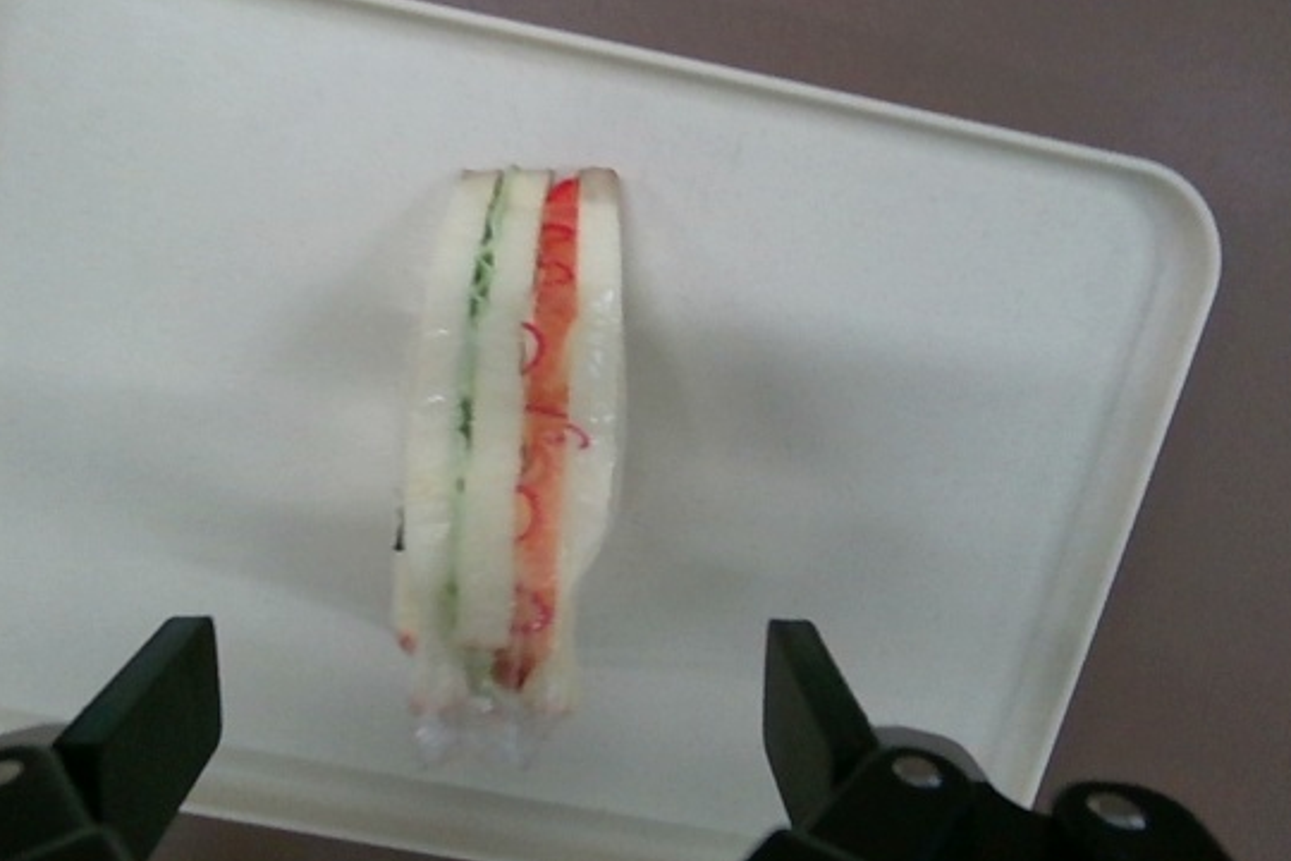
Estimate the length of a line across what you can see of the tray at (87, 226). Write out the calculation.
Actual size ≈ 27.5 cm
Edges: (412, 850), (585, 38)
Size in pixels = √((585 − 412)² + (850 − 38)²) = 830 px
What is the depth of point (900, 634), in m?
0.309
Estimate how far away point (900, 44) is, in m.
0.269
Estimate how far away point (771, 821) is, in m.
0.325
